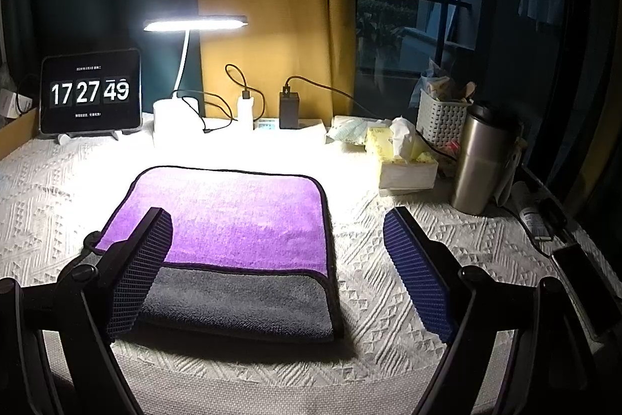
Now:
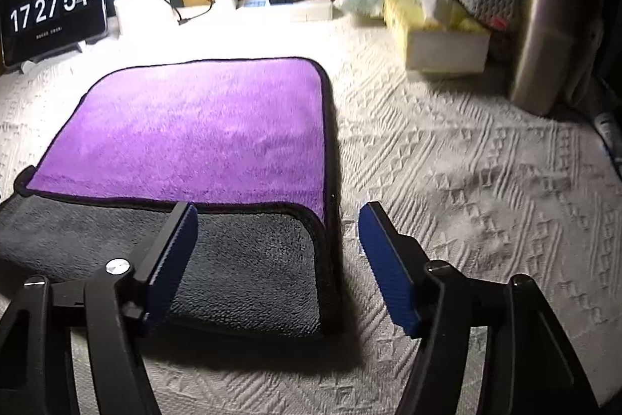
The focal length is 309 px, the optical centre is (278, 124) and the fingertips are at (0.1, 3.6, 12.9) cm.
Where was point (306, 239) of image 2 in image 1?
[319, 289]
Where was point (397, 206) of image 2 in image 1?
[370, 274]
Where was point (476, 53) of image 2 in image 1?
[428, 177]
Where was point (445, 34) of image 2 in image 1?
[406, 166]
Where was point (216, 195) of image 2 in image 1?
[259, 265]
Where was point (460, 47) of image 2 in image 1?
[417, 174]
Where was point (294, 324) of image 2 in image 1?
[318, 330]
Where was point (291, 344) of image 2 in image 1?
[315, 344]
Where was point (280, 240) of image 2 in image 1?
[304, 289]
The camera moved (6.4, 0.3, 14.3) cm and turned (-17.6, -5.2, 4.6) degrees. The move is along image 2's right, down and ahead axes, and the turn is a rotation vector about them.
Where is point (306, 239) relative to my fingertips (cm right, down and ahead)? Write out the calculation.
In image 1: (319, 289)
Lens distortion: too large to triangulate
Depth by eye ~ 17.9 cm
Right of the camera ~ 1.7 cm
Down from the camera ~ 7.0 cm
From the fingertips = (right, down, depth) - fingertips = (1.7, 7.0, 17.9) - (0.1, 3.6, 12.9) = (1.6, 3.4, 5.0) cm
Between the fingers? no
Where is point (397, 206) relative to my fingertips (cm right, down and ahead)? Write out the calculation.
In image 1: (370, 274)
Lens distortion: too large to triangulate
Depth by eye ~ 20.1 cm
Right of the camera ~ 8.4 cm
Down from the camera ~ 5.8 cm
From the fingertips = (right, down, depth) - fingertips = (8.4, 5.8, 20.1) - (0.1, 3.6, 12.9) = (8.3, 2.2, 7.2) cm
Between the fingers? no
